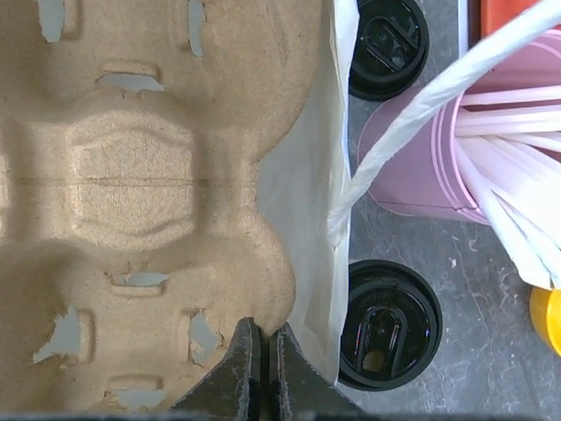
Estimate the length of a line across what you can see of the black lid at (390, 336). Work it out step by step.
Actual size ≈ 8.1 cm
Edge pixels: (384, 389), (400, 264)
Size in pixels = sqrt((400 - 384)^2 + (389 - 264)^2) = 126 px
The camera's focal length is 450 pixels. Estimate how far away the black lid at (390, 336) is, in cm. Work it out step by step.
Depth = focal length * actual size / size in pixels = 450 * 8.1 / 126 = 28.9 cm
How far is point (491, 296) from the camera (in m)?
0.427
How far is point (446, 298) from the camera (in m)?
0.421
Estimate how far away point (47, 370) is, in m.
0.152
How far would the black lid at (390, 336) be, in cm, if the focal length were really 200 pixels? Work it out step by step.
Depth = focal length * actual size / size in pixels = 200 * 8.1 / 126 = 12.9 cm
